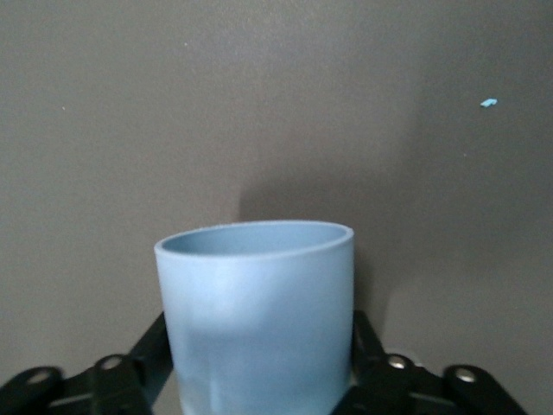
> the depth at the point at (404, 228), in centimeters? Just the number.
18.3
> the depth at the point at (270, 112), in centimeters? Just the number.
18.7
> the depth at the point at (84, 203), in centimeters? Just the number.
20.6
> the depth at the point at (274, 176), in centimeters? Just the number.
18.9
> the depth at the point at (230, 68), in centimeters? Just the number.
18.8
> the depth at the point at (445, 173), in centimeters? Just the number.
17.8
